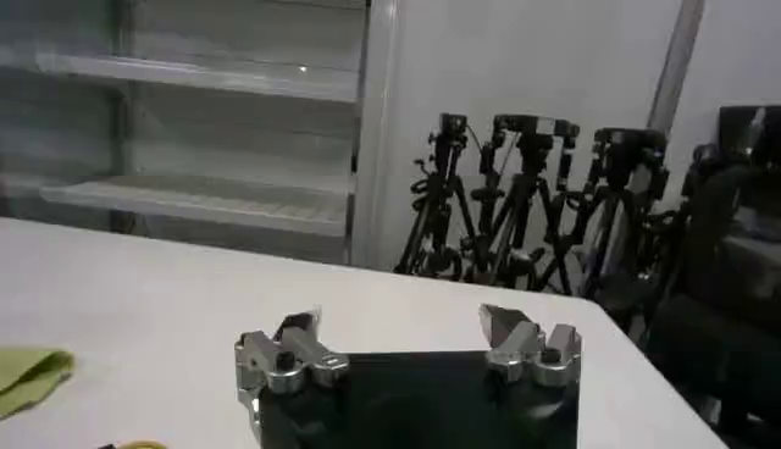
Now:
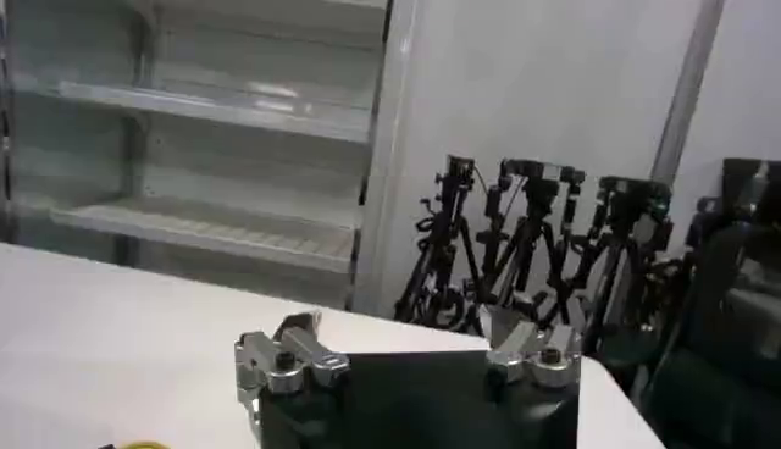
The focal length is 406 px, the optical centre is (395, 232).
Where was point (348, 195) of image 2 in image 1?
[340, 159]
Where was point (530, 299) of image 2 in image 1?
[527, 256]
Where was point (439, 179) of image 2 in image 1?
[432, 139]
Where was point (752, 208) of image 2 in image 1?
[748, 152]
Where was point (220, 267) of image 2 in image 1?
[217, 240]
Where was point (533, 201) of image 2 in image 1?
[528, 158]
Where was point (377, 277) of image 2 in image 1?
[375, 242]
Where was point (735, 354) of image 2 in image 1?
[728, 296]
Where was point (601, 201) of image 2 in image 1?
[596, 155]
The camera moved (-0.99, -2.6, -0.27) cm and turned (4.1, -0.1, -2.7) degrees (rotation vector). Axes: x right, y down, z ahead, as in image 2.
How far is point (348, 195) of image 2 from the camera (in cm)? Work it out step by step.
Same point in image 1: (340, 159)
Lens distortion: small
Corrected for the turn = (340, 159) rotated by (-4.1, 0.1, 2.7) degrees = (344, 186)
Disparity in y = 186 - 195 = -9 px, too small to triangulate
Estimated depth: about 147.6 cm
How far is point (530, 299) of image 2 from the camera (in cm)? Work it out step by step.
Same point in image 1: (527, 256)
Lens distortion: small
Corrected for the turn = (527, 256) rotated by (-4.1, 0.1, 2.7) degrees = (527, 292)
Disparity in y = 292 - 299 = -7 px, too small to triangulate
Estimated depth: about 132.2 cm
